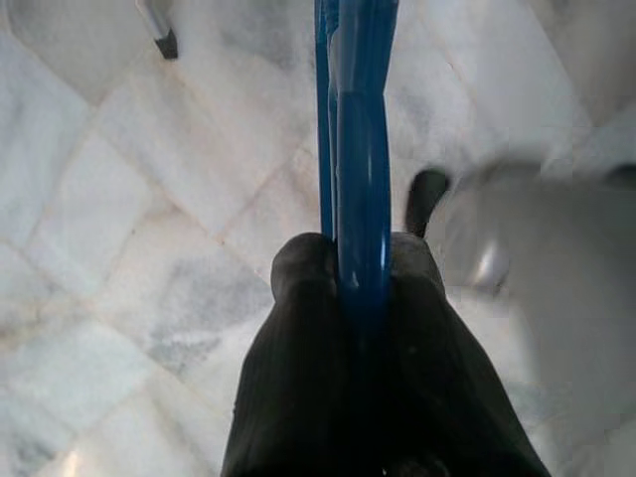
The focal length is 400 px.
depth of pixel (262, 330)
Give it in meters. Roughly 0.067 m
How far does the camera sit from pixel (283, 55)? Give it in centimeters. Roughly 56.8 cm
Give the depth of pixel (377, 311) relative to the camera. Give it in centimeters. Roughly 6.6 cm
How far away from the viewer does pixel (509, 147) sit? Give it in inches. Roughly 22.4 in
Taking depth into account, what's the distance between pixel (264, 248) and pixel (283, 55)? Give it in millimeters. Roughly 295 mm
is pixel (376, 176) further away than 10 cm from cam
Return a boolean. False
